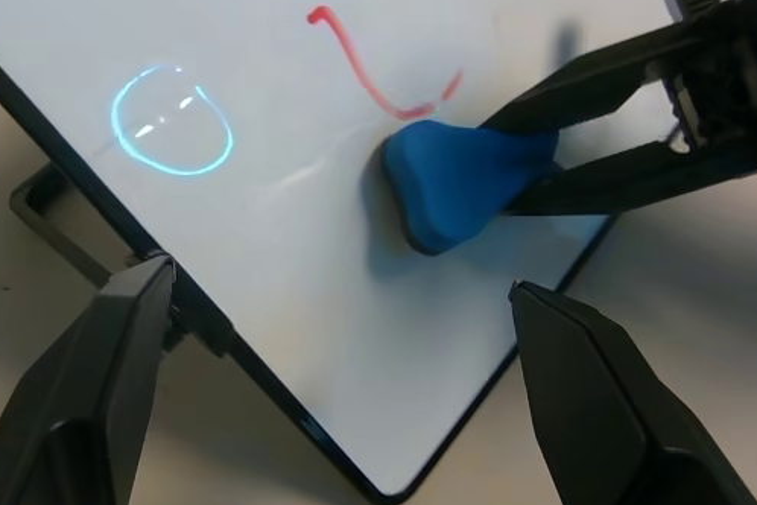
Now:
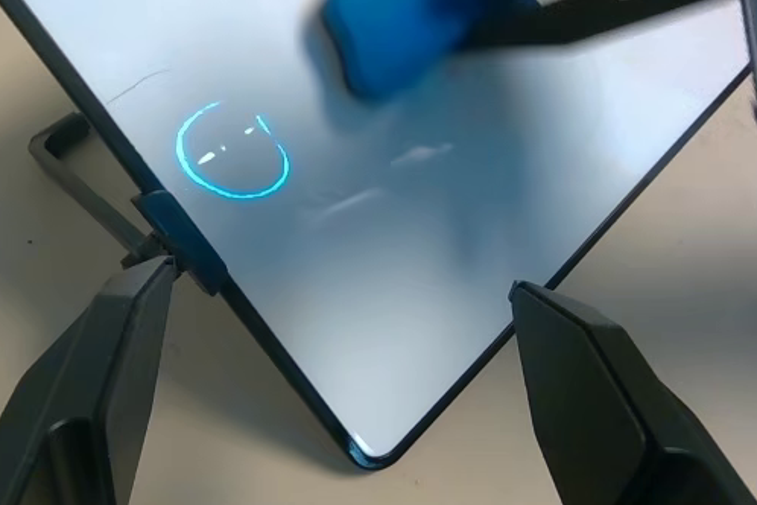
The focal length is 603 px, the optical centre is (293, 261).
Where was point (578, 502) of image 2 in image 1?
on the gripper
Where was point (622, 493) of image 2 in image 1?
on the gripper
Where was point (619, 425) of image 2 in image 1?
on the gripper
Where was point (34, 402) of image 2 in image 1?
on the gripper
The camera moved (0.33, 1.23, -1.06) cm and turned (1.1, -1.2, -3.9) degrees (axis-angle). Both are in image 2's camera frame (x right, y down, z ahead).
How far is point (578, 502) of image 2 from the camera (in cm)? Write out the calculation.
In image 1: it moves with the camera, so can't triangulate
Depth ~ 9.3 cm
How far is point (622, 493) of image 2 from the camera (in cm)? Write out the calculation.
In image 1: it moves with the camera, so can't triangulate
Depth ~ 8.2 cm
